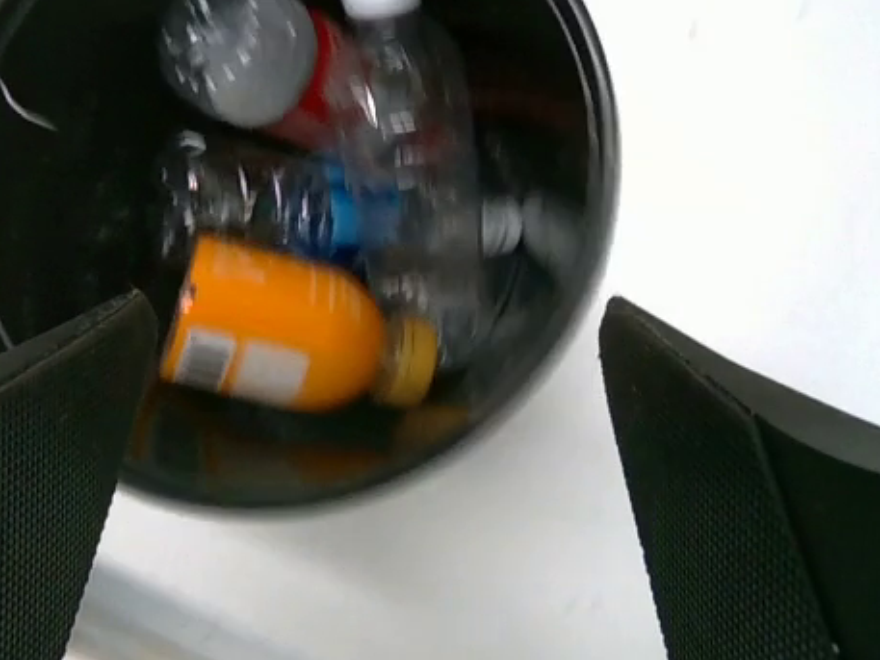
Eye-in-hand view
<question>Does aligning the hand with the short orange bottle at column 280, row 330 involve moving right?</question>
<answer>nope</answer>
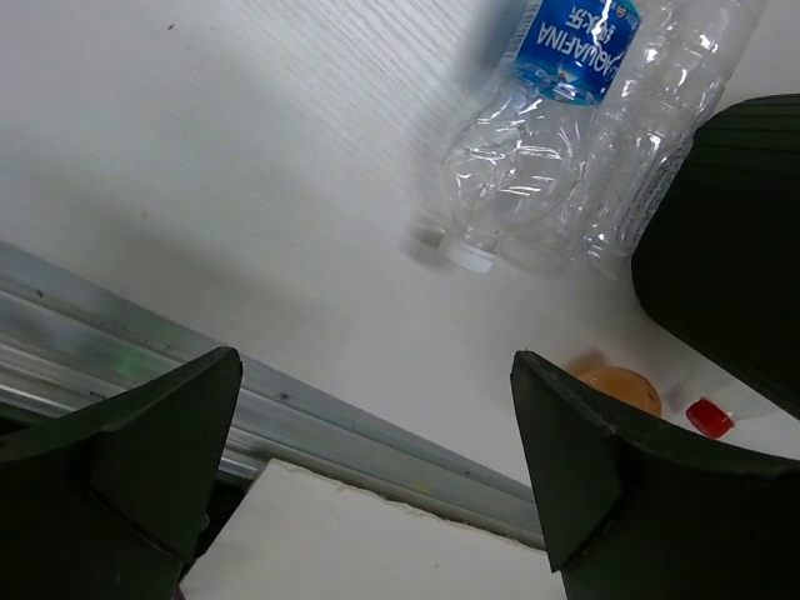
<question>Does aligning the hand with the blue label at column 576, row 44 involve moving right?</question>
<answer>yep</answer>
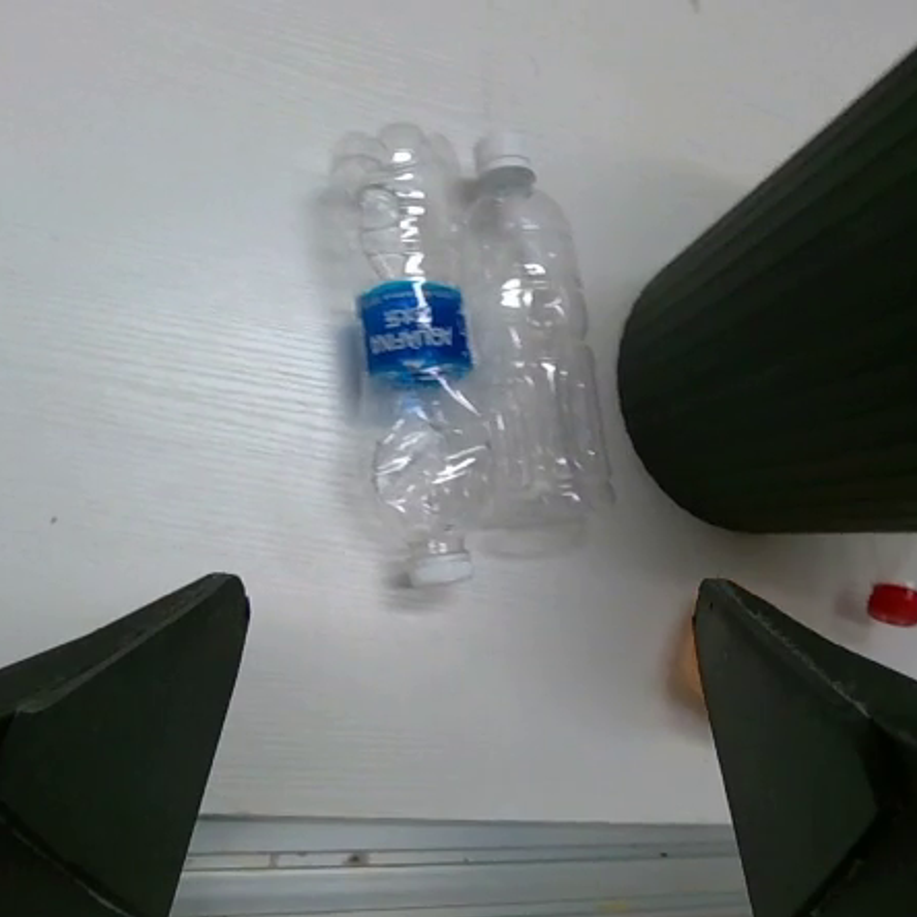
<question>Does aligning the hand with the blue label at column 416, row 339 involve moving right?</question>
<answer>nope</answer>
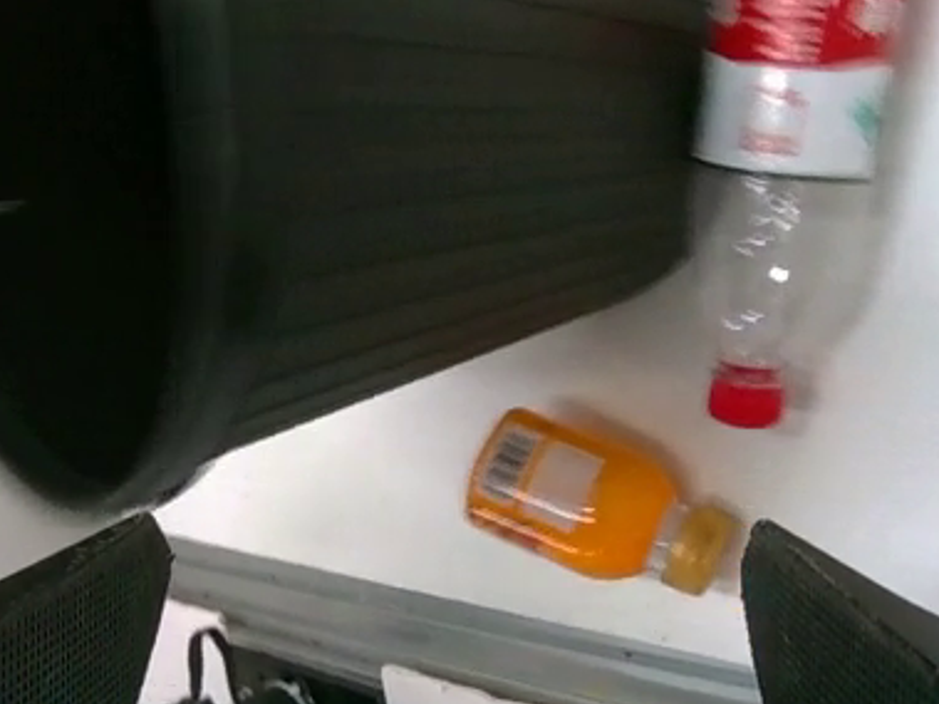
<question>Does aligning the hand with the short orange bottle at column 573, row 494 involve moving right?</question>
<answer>yep</answer>
